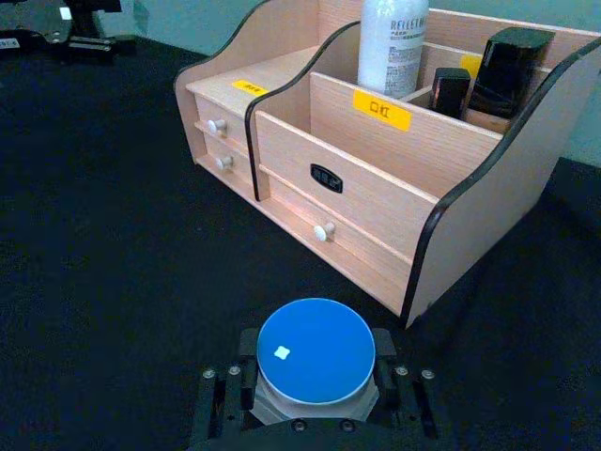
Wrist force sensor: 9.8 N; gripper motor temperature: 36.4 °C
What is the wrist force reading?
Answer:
The wrist force sensor reads 9.8 N.
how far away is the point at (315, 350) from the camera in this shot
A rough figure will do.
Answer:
About 6 inches.
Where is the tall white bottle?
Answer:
In the wooden organizer
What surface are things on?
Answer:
They are on a black, cloth-like surface.
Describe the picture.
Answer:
A gripper holds a round container with a blue top in front of a light wooden organizer with small drawers and several bottles in it.
